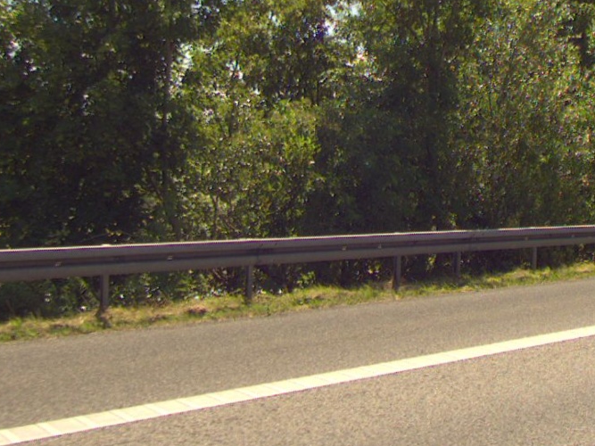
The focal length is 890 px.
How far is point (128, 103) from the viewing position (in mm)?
13780

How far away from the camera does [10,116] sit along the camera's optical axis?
1461cm

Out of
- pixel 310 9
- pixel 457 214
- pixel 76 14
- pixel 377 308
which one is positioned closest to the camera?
pixel 377 308

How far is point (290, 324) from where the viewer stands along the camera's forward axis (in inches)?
361

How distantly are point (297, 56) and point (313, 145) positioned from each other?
935 cm

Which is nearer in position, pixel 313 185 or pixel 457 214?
pixel 313 185

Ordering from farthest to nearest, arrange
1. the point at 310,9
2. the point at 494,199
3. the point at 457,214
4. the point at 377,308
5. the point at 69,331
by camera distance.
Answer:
the point at 310,9
the point at 494,199
the point at 457,214
the point at 377,308
the point at 69,331

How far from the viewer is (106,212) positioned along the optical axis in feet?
45.1

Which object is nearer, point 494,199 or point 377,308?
point 377,308

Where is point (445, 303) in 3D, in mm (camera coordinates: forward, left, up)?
(10748, -1799, -939)

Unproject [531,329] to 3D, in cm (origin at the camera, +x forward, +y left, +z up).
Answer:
(905, -238, -104)

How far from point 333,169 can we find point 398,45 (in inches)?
113

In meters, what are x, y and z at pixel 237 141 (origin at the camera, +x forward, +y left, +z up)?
(14.69, 0.99, 1.31)

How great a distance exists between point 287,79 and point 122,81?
886 centimetres

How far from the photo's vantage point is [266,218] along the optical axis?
1405 cm

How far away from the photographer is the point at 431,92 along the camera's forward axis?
16758mm

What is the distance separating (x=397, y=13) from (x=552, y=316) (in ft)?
27.0

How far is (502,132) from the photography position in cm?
1956

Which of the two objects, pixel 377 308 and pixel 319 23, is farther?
pixel 319 23

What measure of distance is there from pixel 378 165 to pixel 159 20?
4.20 metres

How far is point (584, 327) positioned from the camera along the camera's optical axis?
9.10 metres

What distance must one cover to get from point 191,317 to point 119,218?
17.0 ft

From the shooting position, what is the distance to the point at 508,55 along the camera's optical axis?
1978 cm
